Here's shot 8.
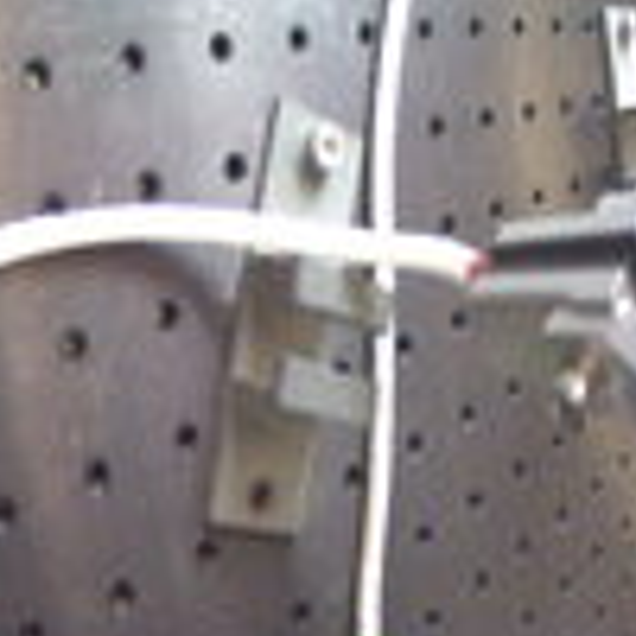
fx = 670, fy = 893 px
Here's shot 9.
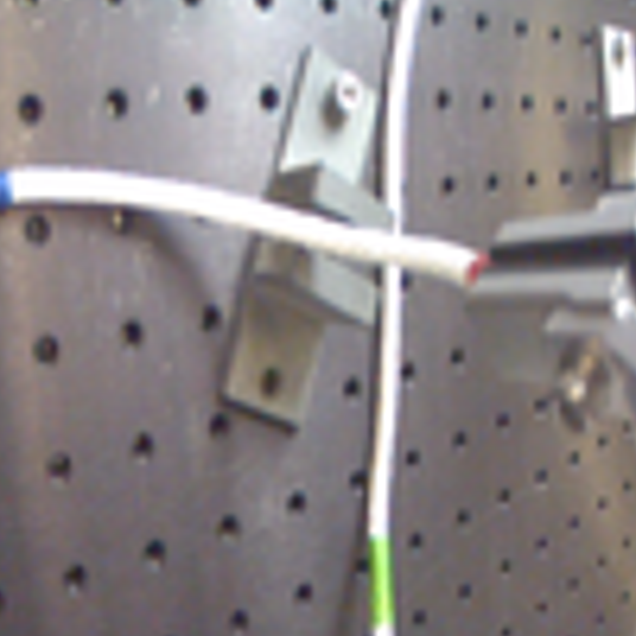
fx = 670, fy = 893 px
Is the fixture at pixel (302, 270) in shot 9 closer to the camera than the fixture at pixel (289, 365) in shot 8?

no

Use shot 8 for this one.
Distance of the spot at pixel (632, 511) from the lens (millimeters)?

around 277 mm

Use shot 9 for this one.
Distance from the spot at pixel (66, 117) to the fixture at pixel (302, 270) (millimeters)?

around 68 mm

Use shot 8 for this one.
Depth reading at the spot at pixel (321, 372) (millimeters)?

around 150 mm

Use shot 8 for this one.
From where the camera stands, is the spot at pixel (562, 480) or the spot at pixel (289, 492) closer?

the spot at pixel (289, 492)

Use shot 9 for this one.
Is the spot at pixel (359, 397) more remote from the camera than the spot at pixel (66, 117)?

yes

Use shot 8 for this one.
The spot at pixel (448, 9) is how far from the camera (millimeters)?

around 203 mm

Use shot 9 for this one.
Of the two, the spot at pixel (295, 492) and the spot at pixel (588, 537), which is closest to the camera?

the spot at pixel (295, 492)

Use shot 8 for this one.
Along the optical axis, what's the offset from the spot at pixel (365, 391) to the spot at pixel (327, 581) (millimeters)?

around 28 mm

